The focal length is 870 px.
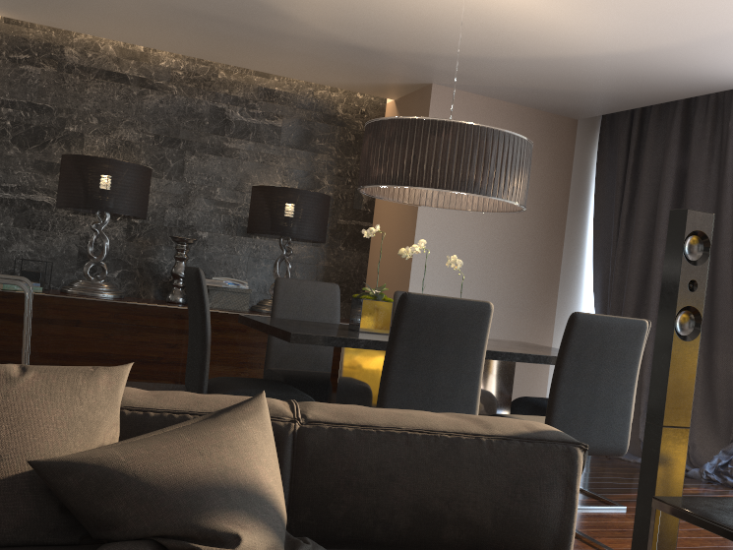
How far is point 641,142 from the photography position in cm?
655

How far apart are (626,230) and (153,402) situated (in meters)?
5.26

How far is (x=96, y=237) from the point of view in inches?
245

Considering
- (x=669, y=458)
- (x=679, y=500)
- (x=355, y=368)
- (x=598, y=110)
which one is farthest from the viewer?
(x=598, y=110)

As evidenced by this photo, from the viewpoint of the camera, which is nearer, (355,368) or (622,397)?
(622,397)

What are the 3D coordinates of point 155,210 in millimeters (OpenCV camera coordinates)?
(-1567, -484, 6685)

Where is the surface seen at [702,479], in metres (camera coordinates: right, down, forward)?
(2.09, 1.28, 5.21)

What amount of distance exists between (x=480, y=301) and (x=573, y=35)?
92.7 inches

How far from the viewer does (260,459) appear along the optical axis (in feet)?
5.69

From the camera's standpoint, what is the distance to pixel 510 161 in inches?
149

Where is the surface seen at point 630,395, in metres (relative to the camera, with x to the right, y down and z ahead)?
(1.06, 0.48, 3.38)

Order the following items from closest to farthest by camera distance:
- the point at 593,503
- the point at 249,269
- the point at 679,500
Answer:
1. the point at 679,500
2. the point at 593,503
3. the point at 249,269

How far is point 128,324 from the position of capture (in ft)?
19.5

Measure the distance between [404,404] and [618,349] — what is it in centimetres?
91

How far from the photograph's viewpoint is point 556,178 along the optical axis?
6814 millimetres

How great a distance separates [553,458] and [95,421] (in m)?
1.01

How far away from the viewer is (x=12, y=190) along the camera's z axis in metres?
6.37

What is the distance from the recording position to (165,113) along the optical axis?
6.69 m

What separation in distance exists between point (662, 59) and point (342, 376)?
109 inches

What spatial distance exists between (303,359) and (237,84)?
2.92 m

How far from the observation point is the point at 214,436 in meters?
1.72

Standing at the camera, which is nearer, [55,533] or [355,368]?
[55,533]
